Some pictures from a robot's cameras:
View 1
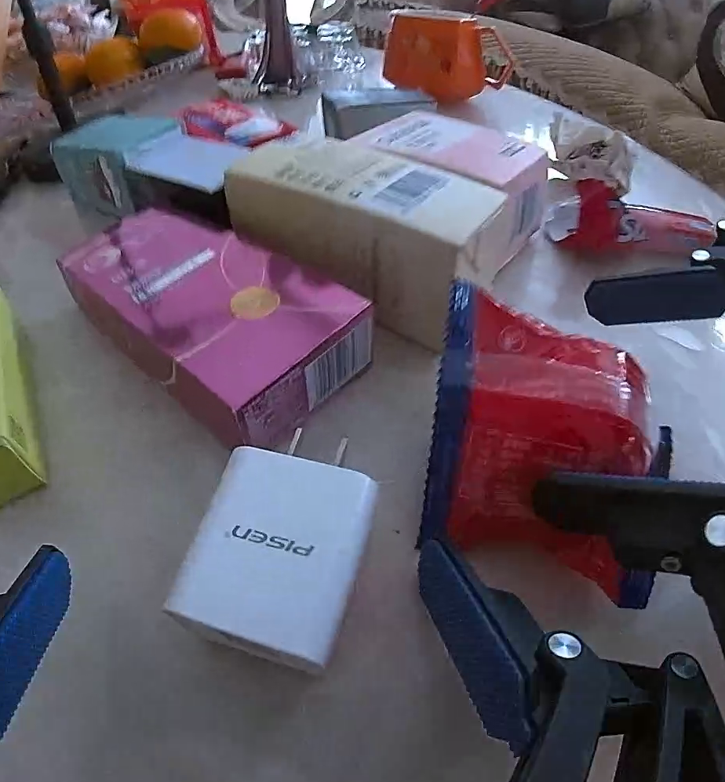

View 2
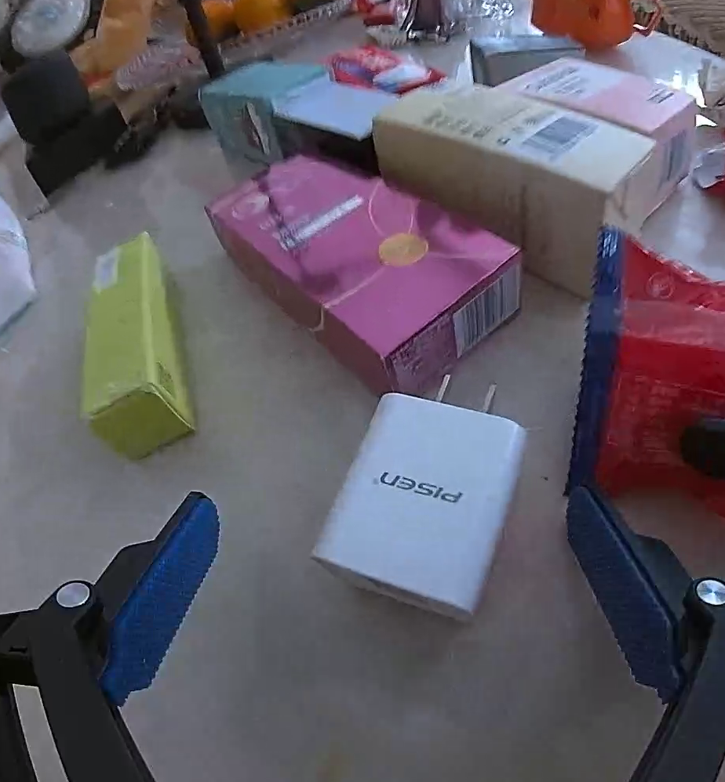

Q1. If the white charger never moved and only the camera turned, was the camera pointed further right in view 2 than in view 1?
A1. no

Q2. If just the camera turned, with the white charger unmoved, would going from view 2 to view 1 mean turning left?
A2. no

